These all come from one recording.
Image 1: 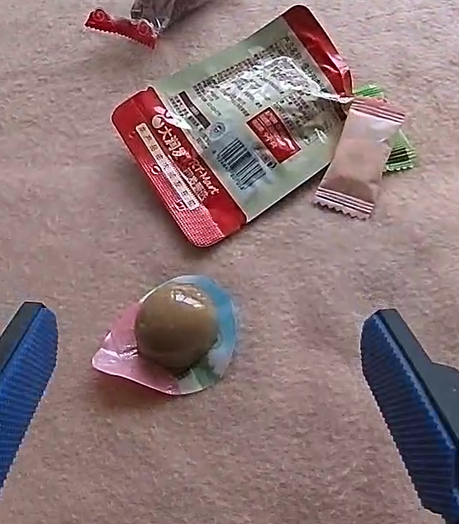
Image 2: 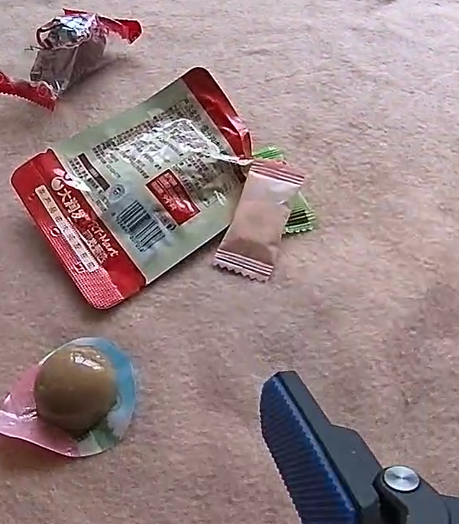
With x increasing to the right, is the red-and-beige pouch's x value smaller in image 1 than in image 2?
no

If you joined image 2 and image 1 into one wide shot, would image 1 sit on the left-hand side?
yes

